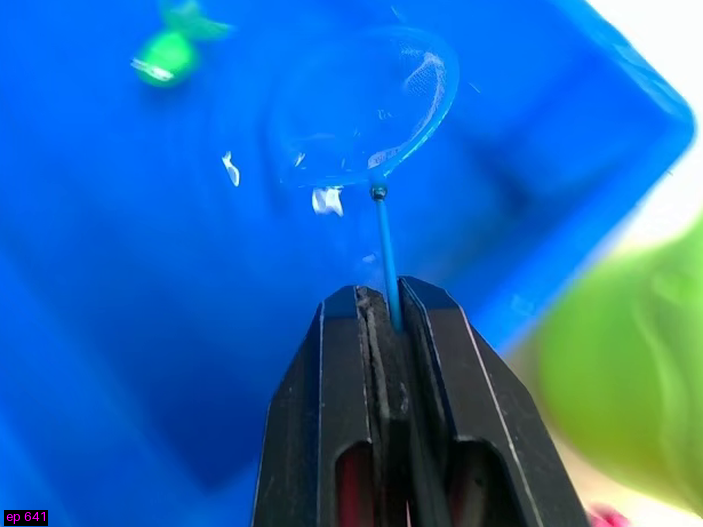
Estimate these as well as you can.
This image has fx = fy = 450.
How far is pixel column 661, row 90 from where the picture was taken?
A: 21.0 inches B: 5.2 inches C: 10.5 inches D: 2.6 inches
B
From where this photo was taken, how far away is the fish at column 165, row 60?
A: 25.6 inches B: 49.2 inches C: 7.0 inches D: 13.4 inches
C
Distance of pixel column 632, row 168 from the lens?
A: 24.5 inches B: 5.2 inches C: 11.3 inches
B
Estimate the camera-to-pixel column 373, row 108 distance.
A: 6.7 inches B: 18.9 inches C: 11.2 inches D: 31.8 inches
A
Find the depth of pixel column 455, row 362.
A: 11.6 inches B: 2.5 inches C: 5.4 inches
B
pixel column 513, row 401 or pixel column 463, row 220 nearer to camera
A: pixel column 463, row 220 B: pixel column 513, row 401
B
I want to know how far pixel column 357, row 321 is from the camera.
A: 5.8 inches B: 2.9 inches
B
